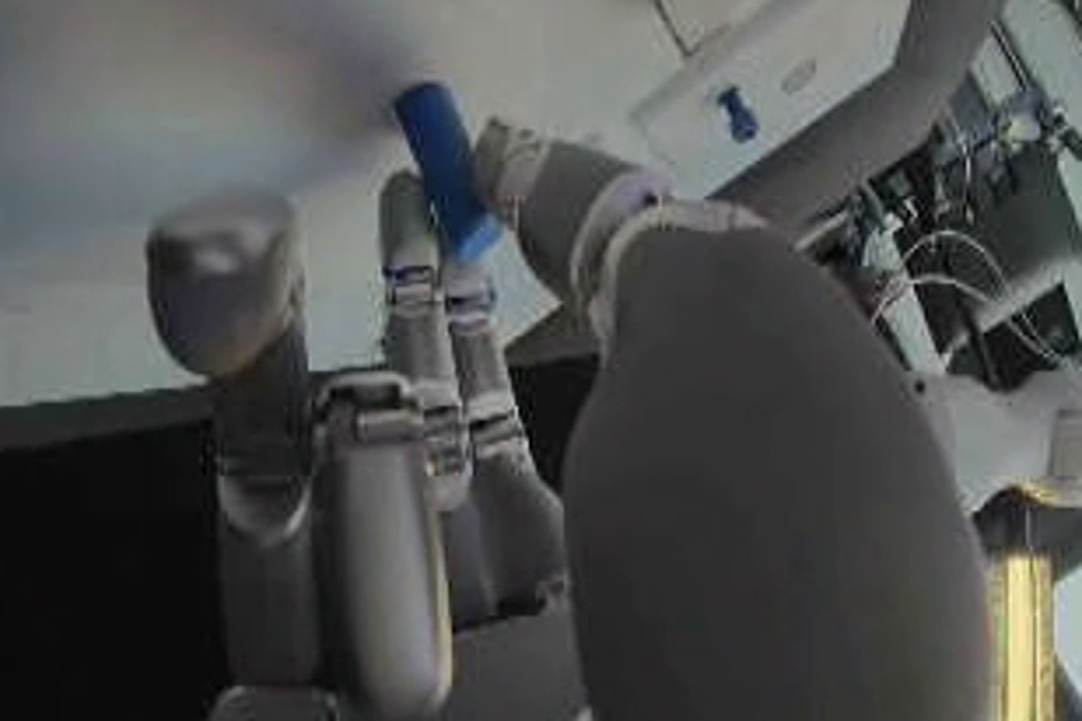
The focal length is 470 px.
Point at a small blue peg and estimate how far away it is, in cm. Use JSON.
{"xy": [439, 166], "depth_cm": 11.1}
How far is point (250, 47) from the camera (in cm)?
8.5
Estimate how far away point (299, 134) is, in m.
0.115
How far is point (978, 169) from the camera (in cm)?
112.5
